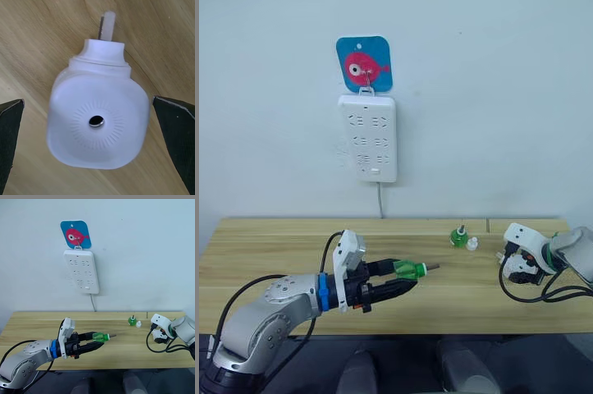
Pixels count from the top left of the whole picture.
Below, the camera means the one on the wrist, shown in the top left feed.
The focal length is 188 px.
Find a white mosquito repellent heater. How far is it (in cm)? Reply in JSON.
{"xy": [97, 121], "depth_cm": 9.0}
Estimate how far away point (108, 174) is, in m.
0.149
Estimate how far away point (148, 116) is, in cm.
9.1
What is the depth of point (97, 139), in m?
0.089
